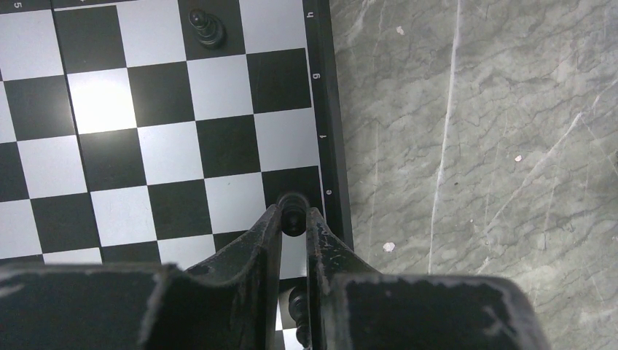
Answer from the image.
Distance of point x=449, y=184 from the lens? 19.5 centimetres
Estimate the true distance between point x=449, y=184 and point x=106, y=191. 20.1 centimetres
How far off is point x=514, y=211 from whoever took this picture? 19.9 centimetres
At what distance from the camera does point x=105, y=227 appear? 17.4 centimetres
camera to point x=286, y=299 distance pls 18.3 centimetres
